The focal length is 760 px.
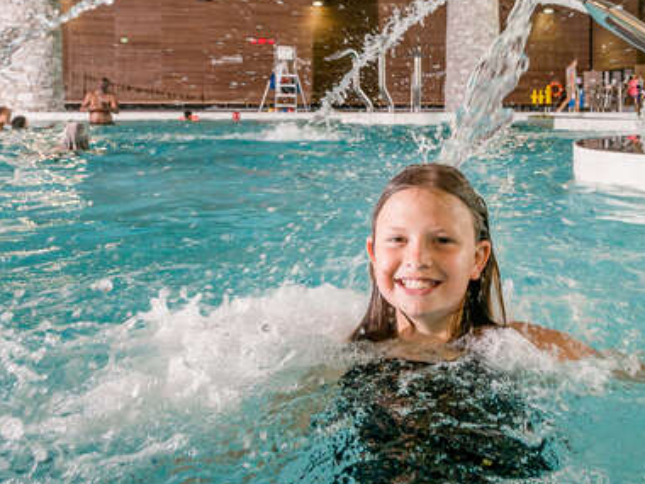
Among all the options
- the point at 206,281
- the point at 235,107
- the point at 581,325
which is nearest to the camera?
the point at 581,325

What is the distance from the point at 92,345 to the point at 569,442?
153 cm

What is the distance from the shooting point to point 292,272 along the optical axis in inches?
140

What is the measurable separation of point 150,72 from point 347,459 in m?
22.8

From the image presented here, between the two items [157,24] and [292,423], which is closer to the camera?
[292,423]

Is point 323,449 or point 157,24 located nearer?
point 323,449

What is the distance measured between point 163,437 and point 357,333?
0.57 metres

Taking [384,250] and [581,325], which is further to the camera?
[581,325]

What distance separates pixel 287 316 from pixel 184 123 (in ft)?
44.3

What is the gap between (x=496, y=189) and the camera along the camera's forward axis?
6.01 metres

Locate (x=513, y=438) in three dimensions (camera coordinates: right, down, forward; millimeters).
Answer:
(393, 404, 1555)

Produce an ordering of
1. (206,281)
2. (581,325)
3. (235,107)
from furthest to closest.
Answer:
(235,107) > (206,281) > (581,325)

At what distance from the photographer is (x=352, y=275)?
3513mm

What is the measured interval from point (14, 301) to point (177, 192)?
10.3 ft

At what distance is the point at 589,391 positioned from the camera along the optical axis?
188 centimetres

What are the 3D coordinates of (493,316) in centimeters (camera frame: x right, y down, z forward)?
(45, 20, 200)

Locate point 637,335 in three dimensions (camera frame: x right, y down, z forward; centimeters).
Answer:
(108, 32, 257)

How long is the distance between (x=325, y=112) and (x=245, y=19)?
6109 millimetres

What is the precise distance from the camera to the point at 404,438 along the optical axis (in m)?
1.51

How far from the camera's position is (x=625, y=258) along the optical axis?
11.9ft

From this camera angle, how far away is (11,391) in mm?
2061

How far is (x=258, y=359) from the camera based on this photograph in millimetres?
2175

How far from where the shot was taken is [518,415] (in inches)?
66.0
